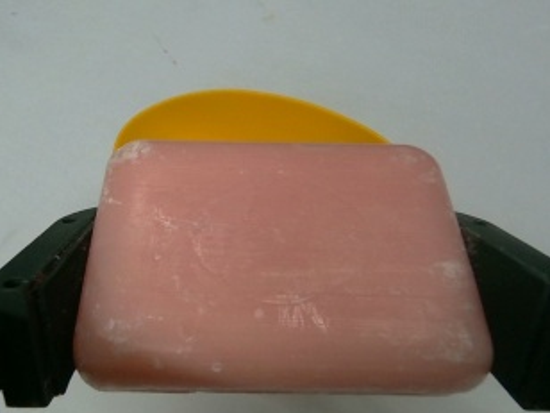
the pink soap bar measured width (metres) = 0.048
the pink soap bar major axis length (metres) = 0.072
